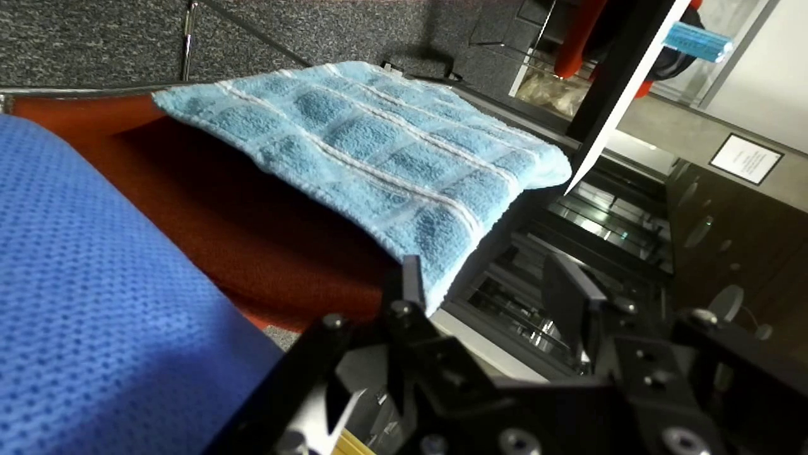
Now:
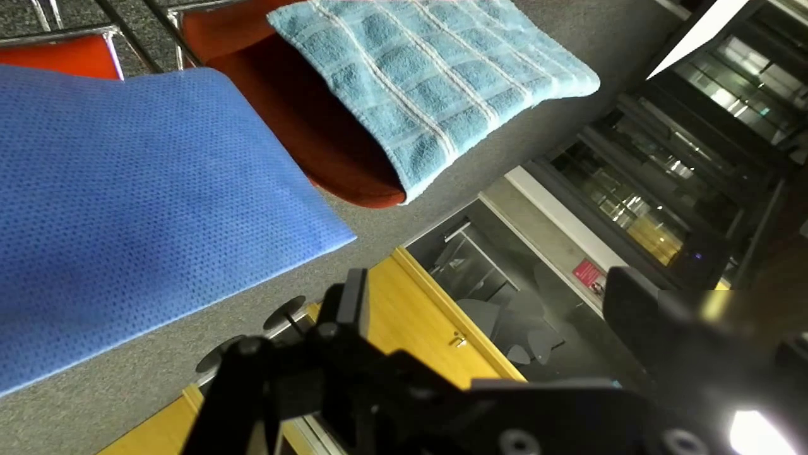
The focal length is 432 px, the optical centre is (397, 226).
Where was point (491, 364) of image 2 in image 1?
out of view
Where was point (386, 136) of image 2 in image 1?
[366, 214]
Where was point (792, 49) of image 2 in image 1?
[626, 185]
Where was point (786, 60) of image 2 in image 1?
[625, 194]
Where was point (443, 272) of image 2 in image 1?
[381, 440]
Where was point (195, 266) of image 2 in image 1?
out of view
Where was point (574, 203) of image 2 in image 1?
[497, 338]
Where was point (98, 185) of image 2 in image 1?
out of view
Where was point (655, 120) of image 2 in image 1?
[545, 251]
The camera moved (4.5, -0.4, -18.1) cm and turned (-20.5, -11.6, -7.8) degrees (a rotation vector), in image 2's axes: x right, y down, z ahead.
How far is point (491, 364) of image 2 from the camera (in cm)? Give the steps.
In image 1: out of view, so can't triangulate
Estimated depth ≈ 372.7 cm
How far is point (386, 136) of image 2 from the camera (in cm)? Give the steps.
In image 1: (366, 214)
Lens distortion: small
Without the rotation = (366, 214) rotated by (20.5, 11.6, 7.8) degrees = (469, 52)
Shift in y = 52 - 136 = -84 px
Pixels from centre = 52 - 226 = -174 px
Depth = (focal length * move down - pixels from centre * move ahead) / shift = (432 * (-0.4) - (-174) * (-18.1)) / (-84) = (-172.8 - 3149.4) / (-84) = -3322.2 / (-84) = 39.5 cm
